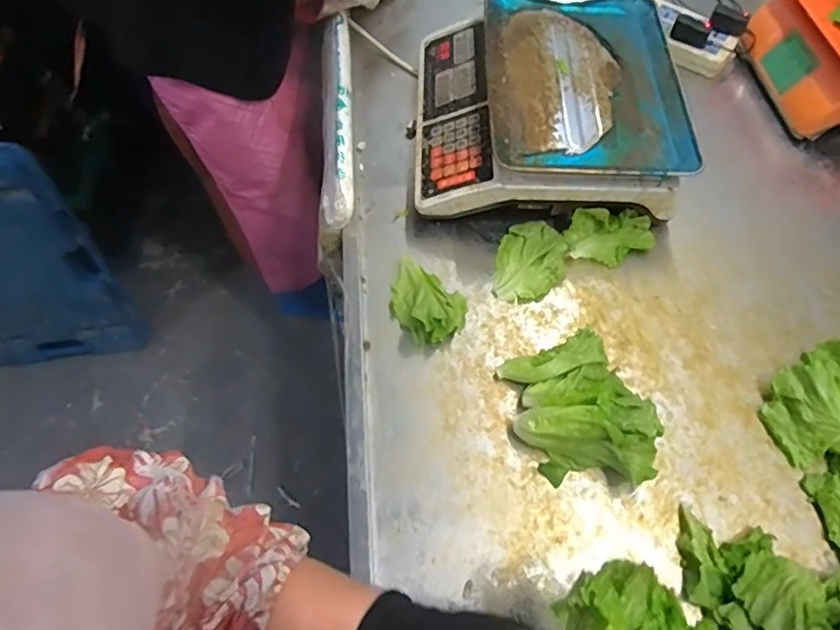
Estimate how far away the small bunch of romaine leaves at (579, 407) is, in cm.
55.2
